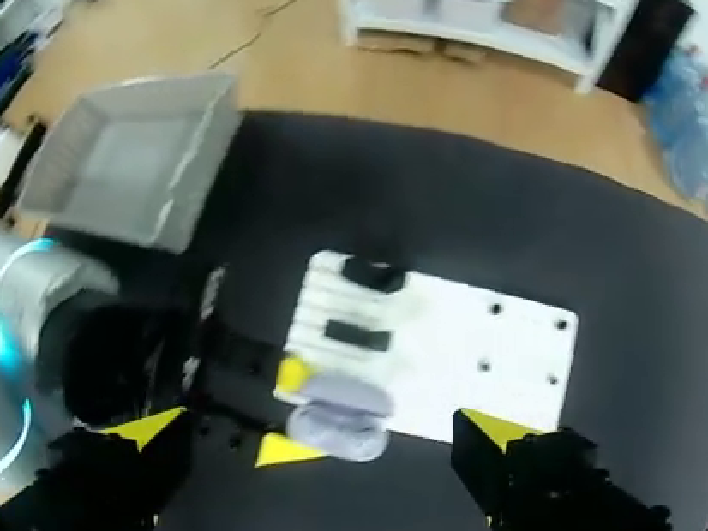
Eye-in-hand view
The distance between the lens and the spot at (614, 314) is 34 cm.
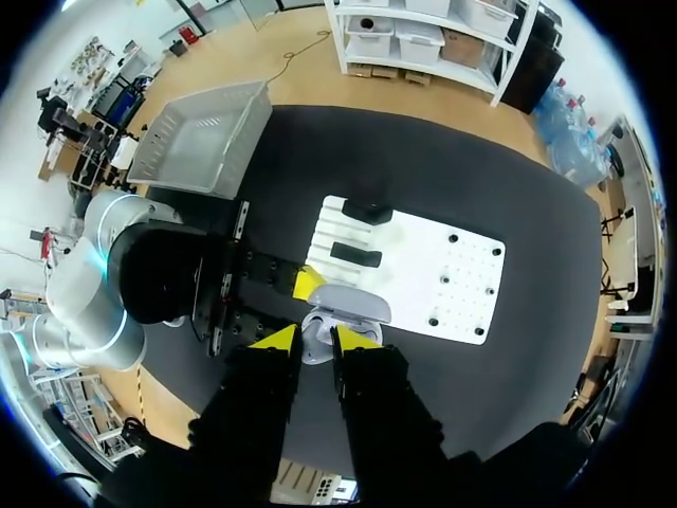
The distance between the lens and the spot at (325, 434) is 28 cm.
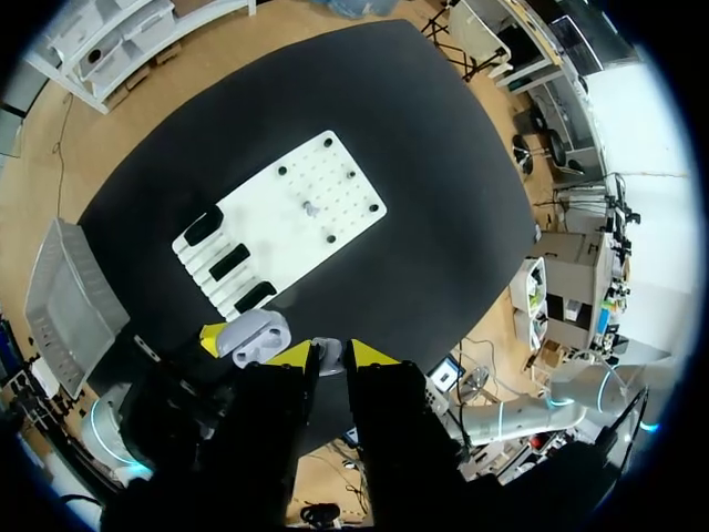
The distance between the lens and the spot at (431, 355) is 42 cm.
